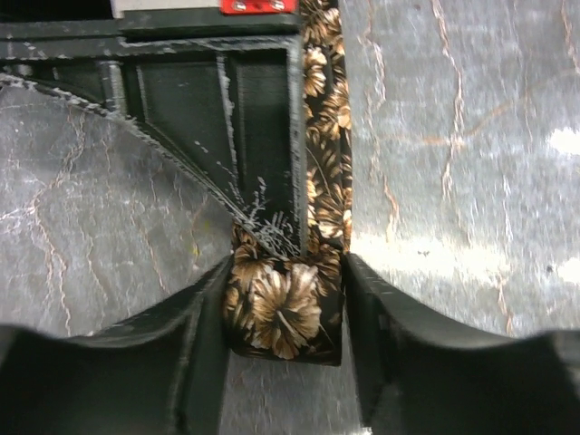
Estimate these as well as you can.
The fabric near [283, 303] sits 3 cm from the gripper's fingertips.
